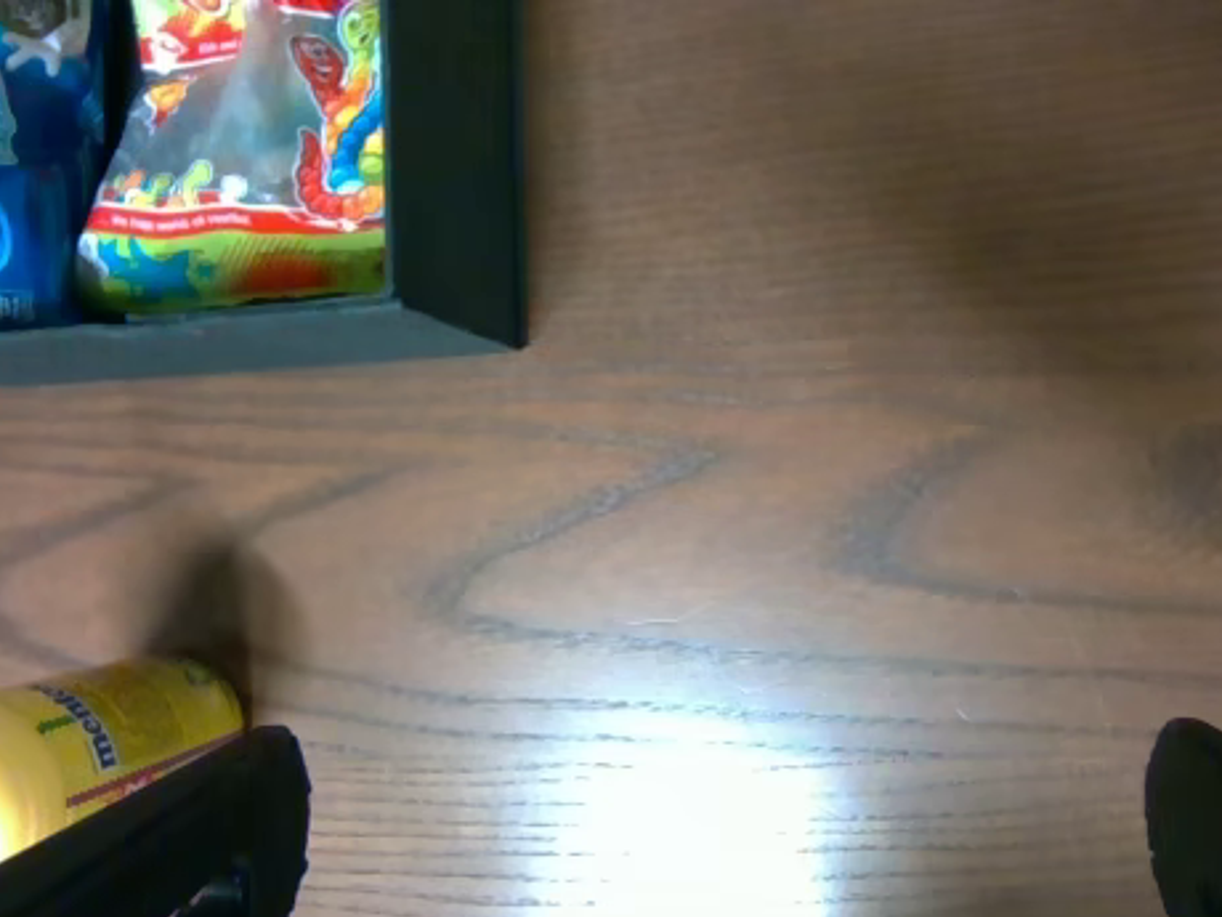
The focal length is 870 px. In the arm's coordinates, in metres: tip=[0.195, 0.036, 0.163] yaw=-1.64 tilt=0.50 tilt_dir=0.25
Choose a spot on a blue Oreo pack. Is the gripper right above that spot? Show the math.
Blue Oreo pack: pixel (14, 147)
Spot straight below the gripper: (808, 611)
Offset right in the image ≈ -0.242 m
Offset up in the image ≈ 0.142 m
Image right, in the arm's axes = (cos(yaw), sin(yaw)) = (cos(-1.64), sin(-1.64)) = (-0.069, -0.998)
Image up, in the arm's axes = (-sin(yaw), cos(yaw)) = (0.998, -0.069)
Move = offset right · image right + offset up · image up = -0.242 · (-0.069, -0.998) + 0.142 · (0.998, -0.069) = (0.158, 0.232) m
Goal = tip + move = (0.195, 0.036) + (0.158, 0.232) = (0.353, 0.268) m
Distance to move = √(0.158² + 0.232²) = 0.281 m
Lined up (within 0.02 m)? 0.281 ≥ 0.02, so no
